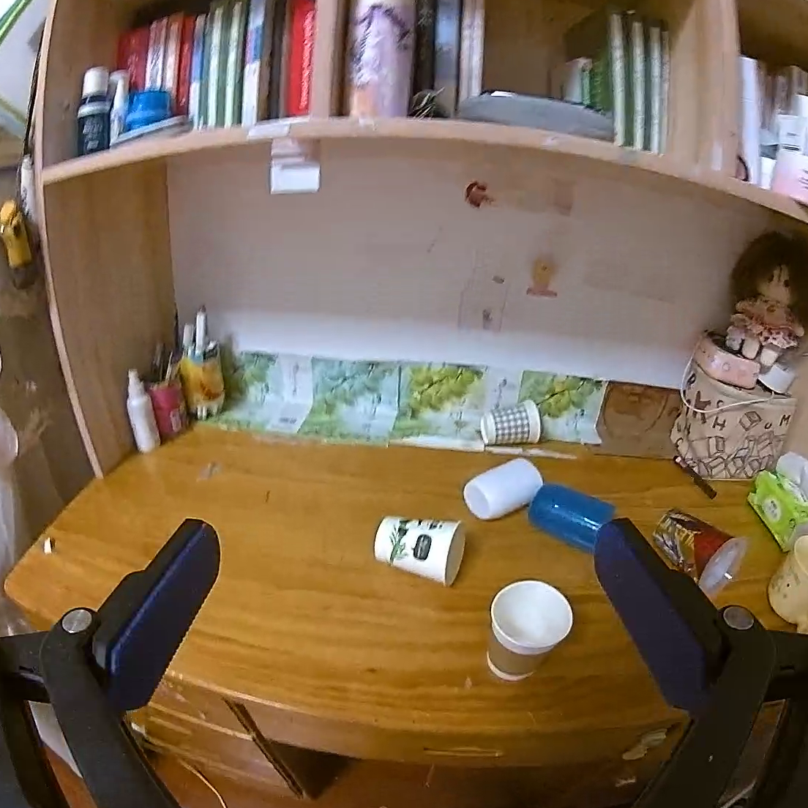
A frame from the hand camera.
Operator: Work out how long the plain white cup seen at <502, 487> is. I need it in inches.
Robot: Roughly 4.1 in.
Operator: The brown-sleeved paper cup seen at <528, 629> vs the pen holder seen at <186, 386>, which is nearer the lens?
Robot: the brown-sleeved paper cup
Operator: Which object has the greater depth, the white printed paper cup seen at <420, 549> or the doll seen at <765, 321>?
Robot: The doll, I'd say.
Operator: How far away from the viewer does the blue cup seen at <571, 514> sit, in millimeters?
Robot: 493 mm, roughly.
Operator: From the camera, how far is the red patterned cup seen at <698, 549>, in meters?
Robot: Roughly 0.411 m from the viewpoint.
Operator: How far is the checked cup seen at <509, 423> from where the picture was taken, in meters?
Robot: It's roughly 0.685 m from the lens.
